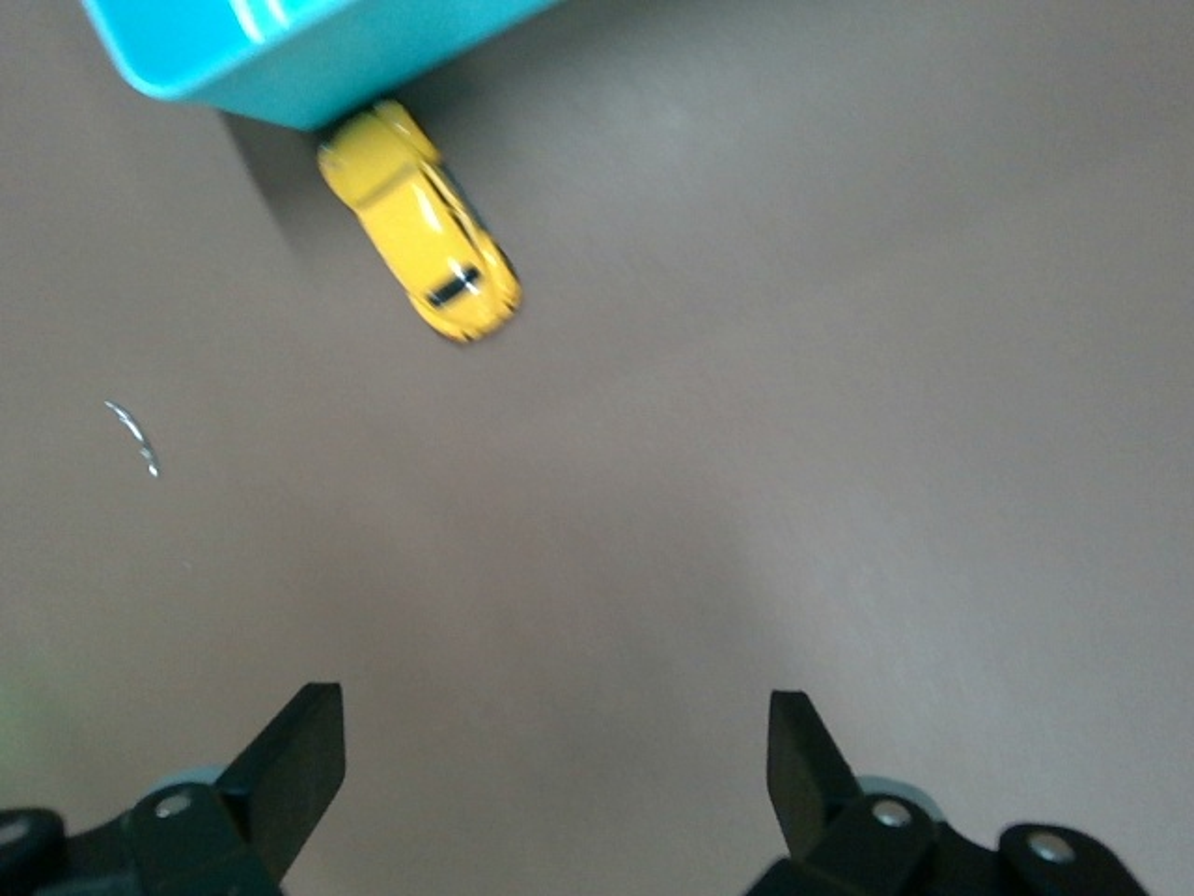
Teleop here, how wide is the yellow beetle car so I can set the jaws, in centimeters?
Answer:
4.3 cm.
